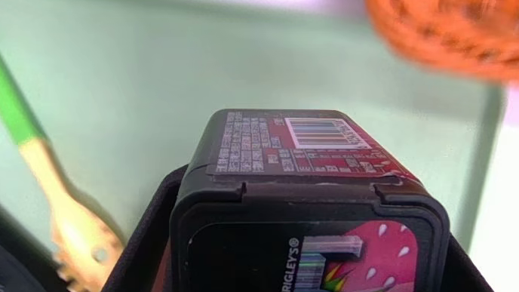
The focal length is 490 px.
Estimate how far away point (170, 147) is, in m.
0.282
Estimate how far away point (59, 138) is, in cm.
29.0
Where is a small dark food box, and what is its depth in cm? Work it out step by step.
Position in the image: (311, 226)
Edges: (174, 266), (440, 274)
Apparent size = √((440 − 174)² + (274 − 266)²) = 266 px
Real size ≈ 3.9 cm
Distance = focal length × real size / apparent size = 490 × 3.9 / 266 = 7.2 cm
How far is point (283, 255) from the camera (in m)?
0.071
